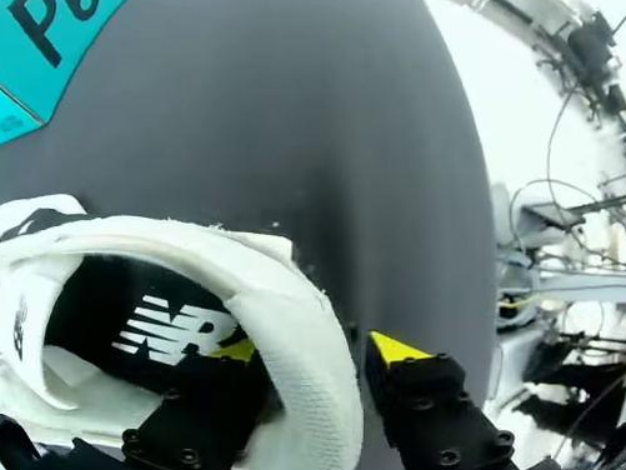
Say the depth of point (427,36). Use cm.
Roughly 20.4 centimetres.

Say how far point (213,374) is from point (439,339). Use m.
My estimate is 0.153 metres.

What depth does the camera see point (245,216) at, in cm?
About 15.2 centimetres.

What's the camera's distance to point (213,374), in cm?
Roughly 7.2 centimetres from the viewpoint.

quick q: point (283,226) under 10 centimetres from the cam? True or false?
false

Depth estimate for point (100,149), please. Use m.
I'd estimate 0.140 metres.

